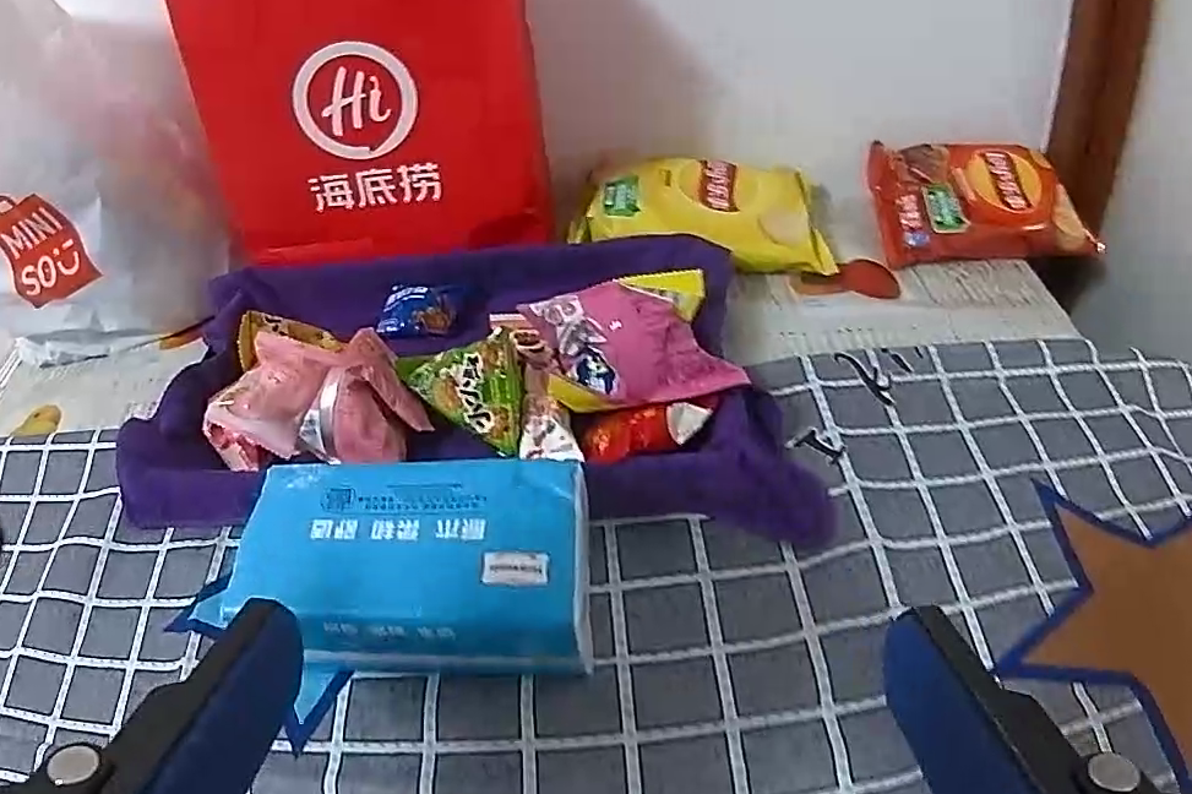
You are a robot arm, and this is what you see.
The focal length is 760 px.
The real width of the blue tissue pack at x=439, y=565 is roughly 0.09m.
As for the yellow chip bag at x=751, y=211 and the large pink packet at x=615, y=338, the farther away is the yellow chip bag.
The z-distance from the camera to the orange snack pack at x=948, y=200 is 0.53m.
